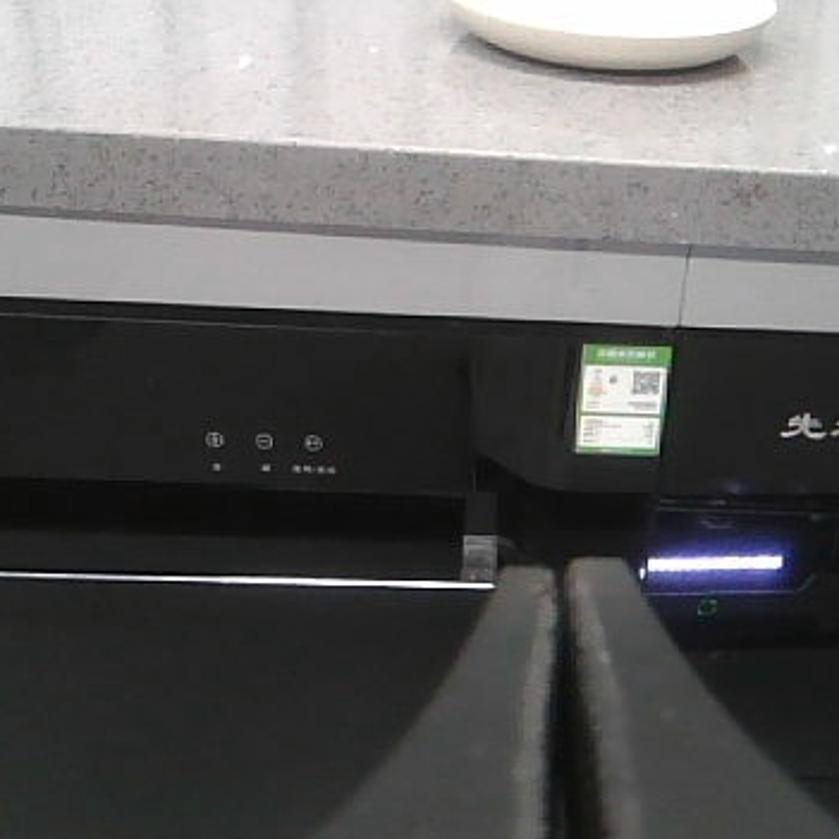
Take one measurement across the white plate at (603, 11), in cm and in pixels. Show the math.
Real span ≈ 18.1 cm
Opposite edges: (457, 11), (775, 11)
Apparent span = 775 - 457 = 318 px
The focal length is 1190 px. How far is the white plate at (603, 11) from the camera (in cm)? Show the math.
Distance from the camera = focal length · real span / apparent span = 1190 · 18.1 / 318 = 67.7 cm
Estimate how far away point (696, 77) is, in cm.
64.5
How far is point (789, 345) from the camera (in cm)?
58.4
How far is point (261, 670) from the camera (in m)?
0.660
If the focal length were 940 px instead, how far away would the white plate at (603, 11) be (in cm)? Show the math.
Distance from the camera = focal length · real span / apparent span = 940 · 18.1 / 318 = 53.5 cm
